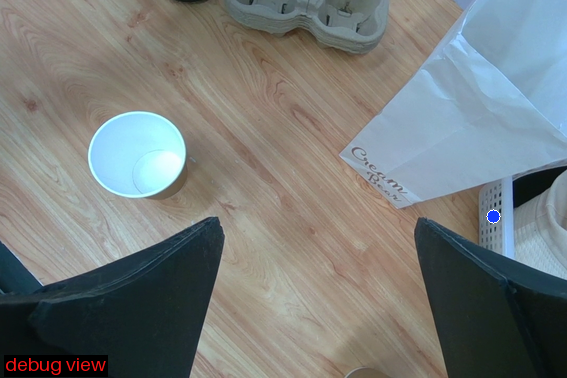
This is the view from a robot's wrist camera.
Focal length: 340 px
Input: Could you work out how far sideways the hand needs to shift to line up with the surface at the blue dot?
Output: Right by 22.2 centimetres
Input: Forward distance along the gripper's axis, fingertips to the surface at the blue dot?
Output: 16.5 centimetres
